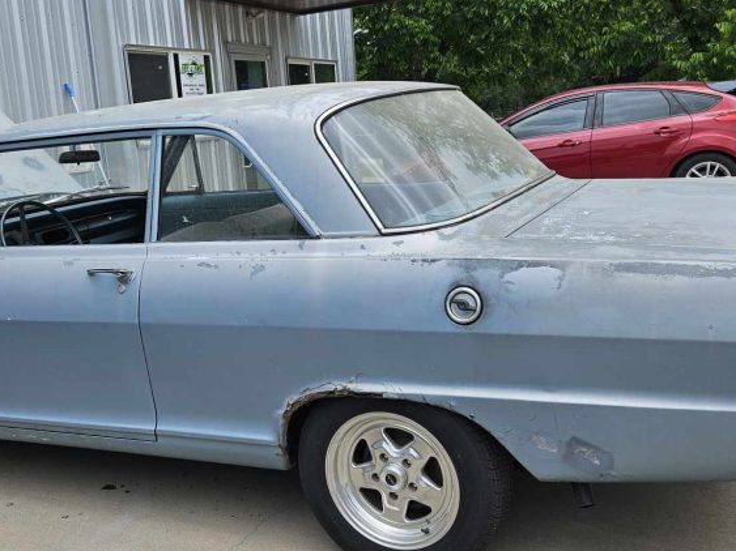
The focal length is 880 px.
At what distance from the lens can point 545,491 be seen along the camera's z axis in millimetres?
3672

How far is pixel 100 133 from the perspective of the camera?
3.43m

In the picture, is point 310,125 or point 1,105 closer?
point 310,125

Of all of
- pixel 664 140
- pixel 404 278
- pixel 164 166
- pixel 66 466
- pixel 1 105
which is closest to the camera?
pixel 404 278

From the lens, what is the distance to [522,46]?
57.0 ft

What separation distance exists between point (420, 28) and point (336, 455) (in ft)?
47.2

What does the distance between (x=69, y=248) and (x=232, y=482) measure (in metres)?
1.25

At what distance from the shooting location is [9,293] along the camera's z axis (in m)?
3.42

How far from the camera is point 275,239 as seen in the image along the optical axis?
306 centimetres

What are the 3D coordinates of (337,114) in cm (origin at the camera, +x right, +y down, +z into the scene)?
(-11, -58, 316)

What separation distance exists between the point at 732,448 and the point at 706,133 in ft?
26.0

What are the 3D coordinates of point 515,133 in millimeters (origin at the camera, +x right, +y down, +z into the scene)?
(1726, -1677, 10484)

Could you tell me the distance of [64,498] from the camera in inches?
148

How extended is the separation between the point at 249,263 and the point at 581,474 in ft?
4.14

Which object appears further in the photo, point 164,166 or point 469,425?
point 164,166

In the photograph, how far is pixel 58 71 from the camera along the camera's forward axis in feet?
26.0

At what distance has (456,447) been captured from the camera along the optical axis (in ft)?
9.24

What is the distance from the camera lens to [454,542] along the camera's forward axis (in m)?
2.93

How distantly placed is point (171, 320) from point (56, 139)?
3.27ft

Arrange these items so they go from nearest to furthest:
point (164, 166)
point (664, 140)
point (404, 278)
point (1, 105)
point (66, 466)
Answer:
point (404, 278) → point (164, 166) → point (66, 466) → point (1, 105) → point (664, 140)

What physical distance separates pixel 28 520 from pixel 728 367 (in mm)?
2722

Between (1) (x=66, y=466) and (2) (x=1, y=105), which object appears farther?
(2) (x=1, y=105)

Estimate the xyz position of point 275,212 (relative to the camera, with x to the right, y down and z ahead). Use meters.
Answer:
(-0.34, -0.23, 3.16)
